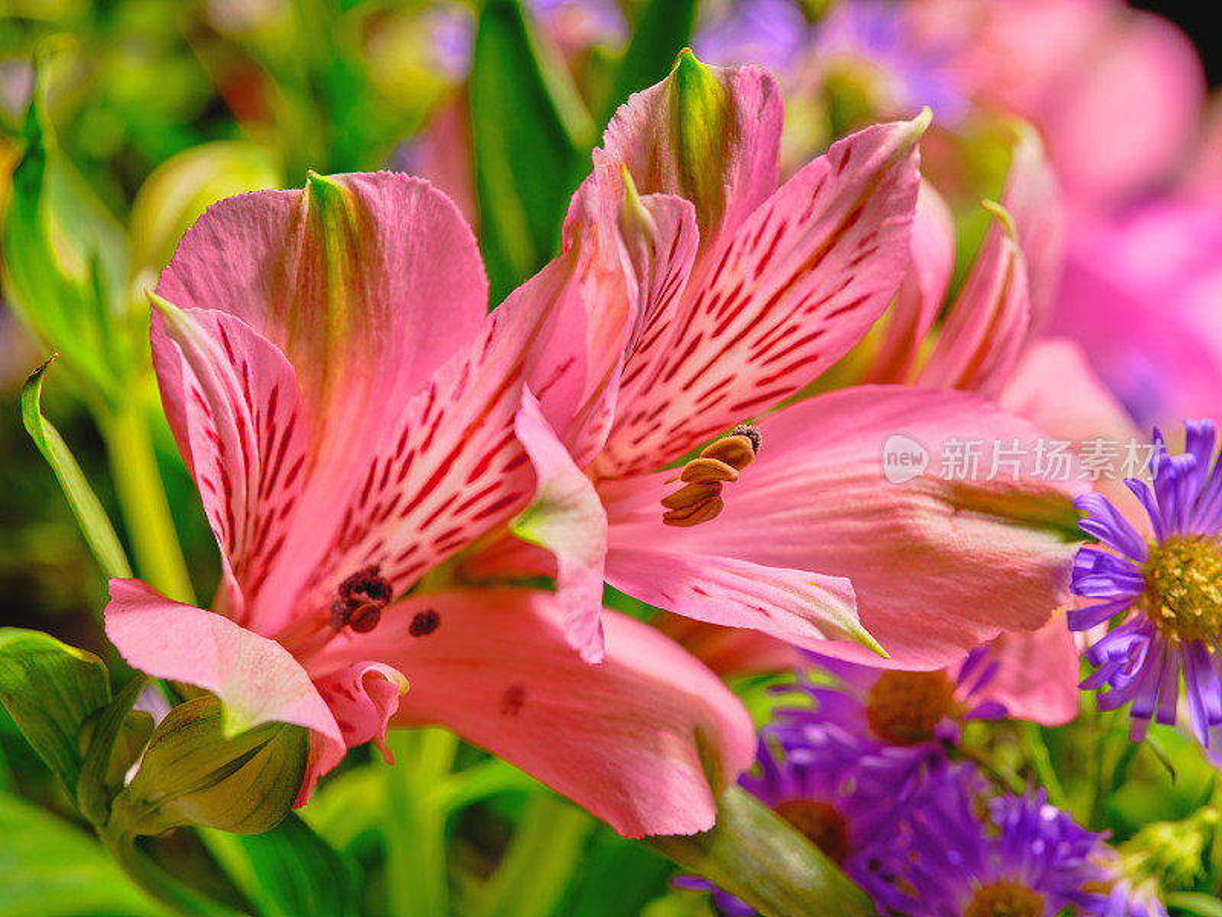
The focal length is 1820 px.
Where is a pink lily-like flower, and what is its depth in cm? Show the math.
Location: (385, 494)
Endpoints: (211, 210), (623, 833)
Size in the image = sqrt((623 - 211)^2 + (833 - 210)^2) = 747 px
True size ≈ 6.1 cm
Distance = focal length * true size / size in the image = 1820 * 6.1 / 747 = 14.9 cm
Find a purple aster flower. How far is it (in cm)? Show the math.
Location: (889, 709)
Endpoints: (770, 728), (999, 703)
Size in the image = sqrt((999 - 770)^2 + (728 - 703)^2) = 230 px
True size ≈ 2.2 cm
Distance = focal length * true size / size in the image = 1820 * 2.2 / 230 = 17.4 cm
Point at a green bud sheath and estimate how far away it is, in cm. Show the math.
Location: (213, 775)
Endpoints: (116, 798), (307, 755)
Size in the image = sqrt((307 - 116)^2 + (798 - 755)^2) = 196 px
True size ≈ 1.5 cm
Distance = focal length * true size / size in the image = 1820 * 1.5 / 196 = 13.9 cm
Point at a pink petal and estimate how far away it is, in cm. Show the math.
Location: (891, 529)
Endpoints: (625, 483), (1070, 547)
Size in the image = sqrt((1070 - 625)^2 + (547 - 483)^2) = 450 px
True size ≈ 3.8 cm
Distance = focal length * true size / size in the image = 1820 * 3.8 / 450 = 15.4 cm
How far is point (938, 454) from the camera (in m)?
0.156
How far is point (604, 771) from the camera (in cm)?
15.2
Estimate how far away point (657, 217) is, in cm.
14.0
